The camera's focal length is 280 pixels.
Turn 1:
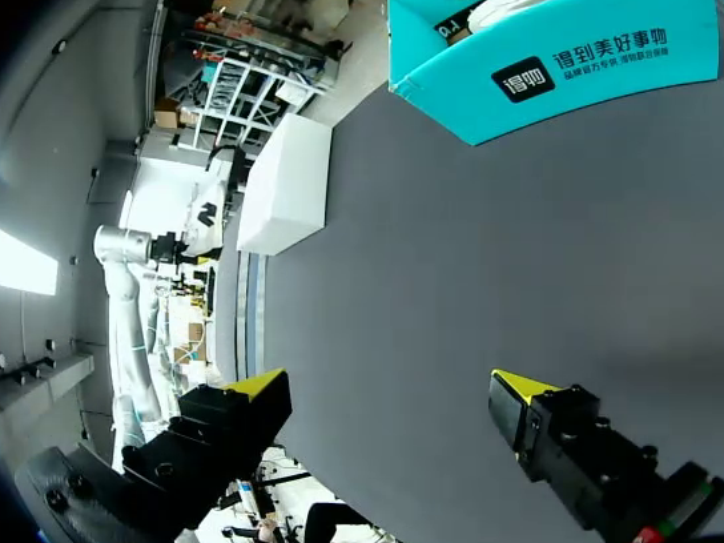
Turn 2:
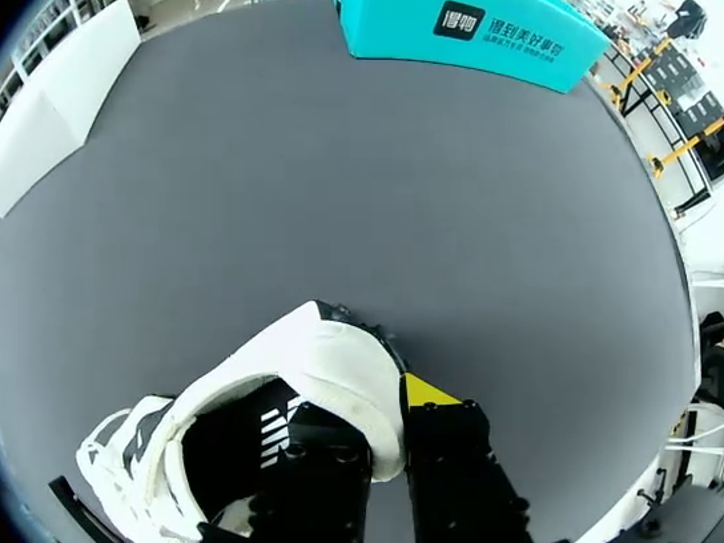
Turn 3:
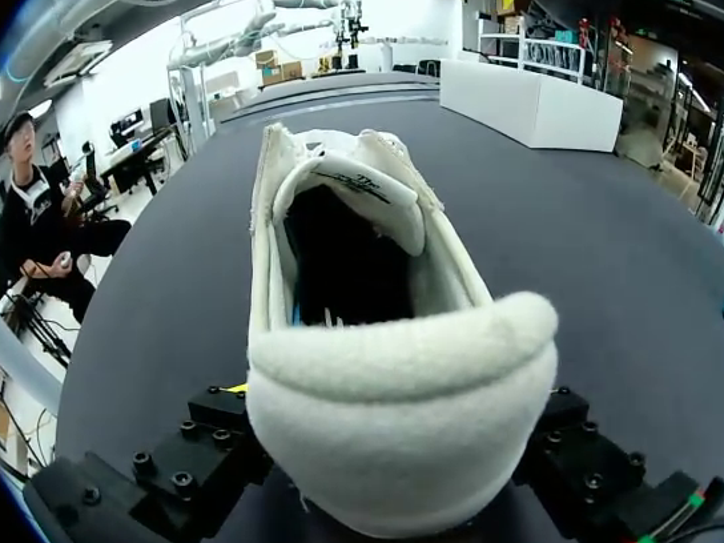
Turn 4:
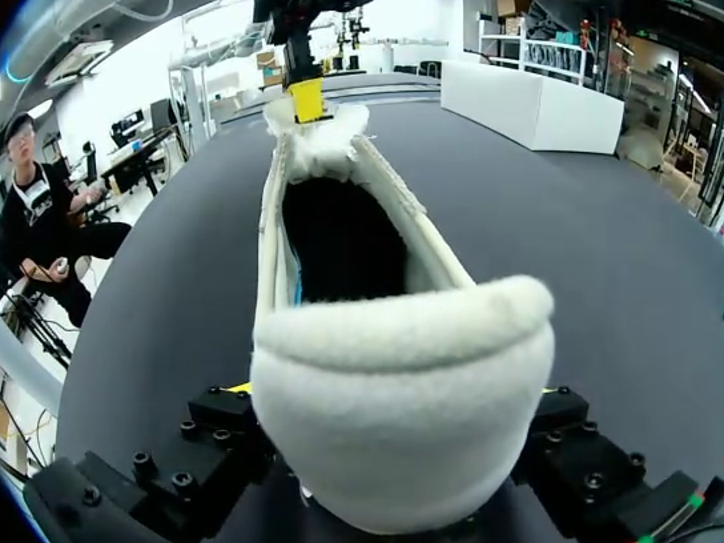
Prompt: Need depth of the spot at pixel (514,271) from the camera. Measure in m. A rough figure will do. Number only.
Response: 0.2

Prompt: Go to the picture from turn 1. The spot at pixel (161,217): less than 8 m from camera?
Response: yes

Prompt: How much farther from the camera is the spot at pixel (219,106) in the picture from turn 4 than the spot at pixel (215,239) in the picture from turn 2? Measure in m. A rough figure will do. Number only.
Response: 3.0

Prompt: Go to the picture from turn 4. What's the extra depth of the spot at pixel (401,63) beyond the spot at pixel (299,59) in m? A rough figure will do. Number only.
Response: 2.9

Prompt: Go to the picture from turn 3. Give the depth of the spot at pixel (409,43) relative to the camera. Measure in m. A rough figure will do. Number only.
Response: 2.9

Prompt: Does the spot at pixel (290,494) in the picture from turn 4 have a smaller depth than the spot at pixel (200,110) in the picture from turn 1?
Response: yes

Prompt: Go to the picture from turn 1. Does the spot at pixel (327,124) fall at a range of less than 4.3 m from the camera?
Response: yes

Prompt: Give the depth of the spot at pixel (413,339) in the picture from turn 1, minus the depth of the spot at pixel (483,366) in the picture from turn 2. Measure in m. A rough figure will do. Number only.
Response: 0.2

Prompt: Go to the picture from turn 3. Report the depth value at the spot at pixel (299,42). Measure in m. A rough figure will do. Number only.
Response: 2.9

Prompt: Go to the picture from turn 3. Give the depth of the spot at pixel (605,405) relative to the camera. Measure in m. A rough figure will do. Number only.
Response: 0.1

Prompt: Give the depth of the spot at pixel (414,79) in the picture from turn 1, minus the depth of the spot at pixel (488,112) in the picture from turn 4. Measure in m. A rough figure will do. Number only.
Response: -0.2

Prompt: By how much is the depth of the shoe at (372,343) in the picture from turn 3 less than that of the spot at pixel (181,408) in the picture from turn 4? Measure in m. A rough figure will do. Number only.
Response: 0.1

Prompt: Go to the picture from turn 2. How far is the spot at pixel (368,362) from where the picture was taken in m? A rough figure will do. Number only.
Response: 0.1

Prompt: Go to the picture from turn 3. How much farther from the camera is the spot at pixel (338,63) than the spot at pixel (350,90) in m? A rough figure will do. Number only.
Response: 1.9

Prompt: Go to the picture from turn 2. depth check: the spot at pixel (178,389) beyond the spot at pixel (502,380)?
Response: no

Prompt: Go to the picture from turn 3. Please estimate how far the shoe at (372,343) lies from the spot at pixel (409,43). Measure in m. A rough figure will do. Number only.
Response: 4.3

